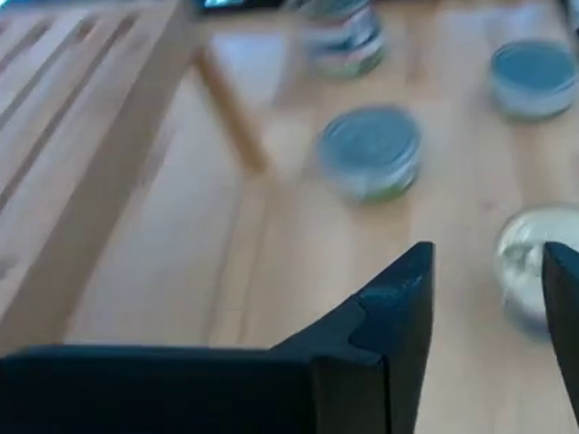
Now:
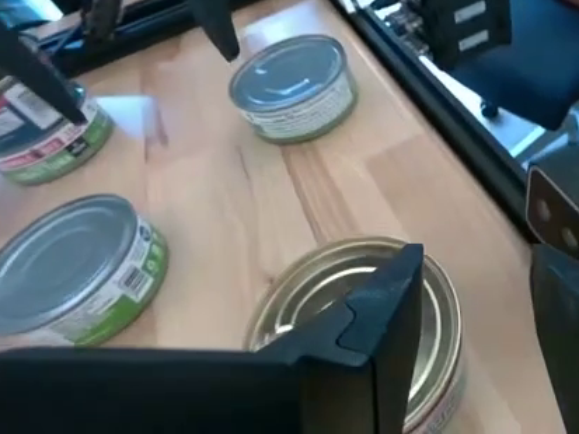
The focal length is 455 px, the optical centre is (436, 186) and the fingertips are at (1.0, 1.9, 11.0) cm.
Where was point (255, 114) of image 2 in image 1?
[504, 90]
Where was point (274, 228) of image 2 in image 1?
[495, 175]
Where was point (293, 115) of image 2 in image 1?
[528, 99]
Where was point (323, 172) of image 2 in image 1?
[538, 150]
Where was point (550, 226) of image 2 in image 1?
out of view
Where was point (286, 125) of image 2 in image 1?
[521, 104]
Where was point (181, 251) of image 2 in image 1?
[429, 164]
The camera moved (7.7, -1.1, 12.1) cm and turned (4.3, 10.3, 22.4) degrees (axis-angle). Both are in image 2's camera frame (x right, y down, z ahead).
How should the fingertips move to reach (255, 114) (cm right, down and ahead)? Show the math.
Match in image 1: (504, 90)
Lens distortion: small
Without the rotation = (504, 90) rotated by (-4.3, -10.3, -22.4) degrees = (389, 122)
Parallax in x = 389 - 255 = 134 px
Pixels from centre = 389 - 436 = -47 px
Depth = (focal length * move right - pixels from centre * move ahead) / parallax = (455 * 7.7 - (-47) * 12.1) / 134 = (3503.5 - (-568.7)) / 134 = 4072.2 / 134 = 30.4 cm
Right of the camera = (x - centre x) * depth / focal length = (255 - 436) * 30.4 / 455 = -12.1 cm
Down from the camera = (y - centre y) * depth / focal length = (114 - 186) * 30.4 / 455 = -4.8 cm
From the fingertips = (right, down, depth) - fingertips = (-12.1, -4.8, 30.4) - (1.0, 1.9, 11.0) = (-13.1, -6.7, 19.4) cm
Between the fingers? no
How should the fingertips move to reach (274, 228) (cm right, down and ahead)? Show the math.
Match in image 1: (495, 175)
Lens distortion: small
Without the rotation = (495, 175) rotated by (-4.3, -10.3, -22.4) degrees = (413, 203)
Parallax in x = 413 - 274 = 139 px
Pixels from centre = 413 - 436 = -23 px
Depth = (focal length * move right - pixels from centre * move ahead) / parallax = (455 * 7.7 - (-23) * 12.1) / 139 = (3503.5 - (-278.3)) / 139 = 3781.8 / 139 = 27.2 cm
Right of the camera = (x - centre x) * depth / focal length = (274 - 436) * 27.2 / 455 = -9.7 cm
Down from the camera = (y - centre y) * depth / focal length = (228 - 186) * 27.2 / 455 = 2.5 cm
From the fingertips = (right, down, depth) - fingertips = (-9.7, 2.5, 27.2) - (1.0, 1.9, 11.0) = (-10.7, 0.6, 16.2) cm
Between the fingers? no
